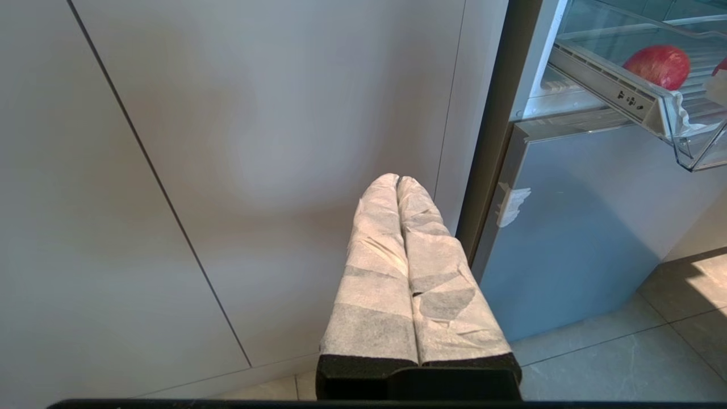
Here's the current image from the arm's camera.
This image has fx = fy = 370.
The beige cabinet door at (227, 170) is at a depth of 21.7 inches.
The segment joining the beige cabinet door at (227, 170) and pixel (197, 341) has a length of 19.1 inches.
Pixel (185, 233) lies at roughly 24.0 inches from the camera.
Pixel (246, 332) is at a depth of 33.9 inches.
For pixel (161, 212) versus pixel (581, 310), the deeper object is pixel (581, 310).
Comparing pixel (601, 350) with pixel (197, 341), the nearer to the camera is pixel (197, 341).
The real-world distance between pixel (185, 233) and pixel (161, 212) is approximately 2.3 inches.
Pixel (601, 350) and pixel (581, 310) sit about 6.1 inches from each other.
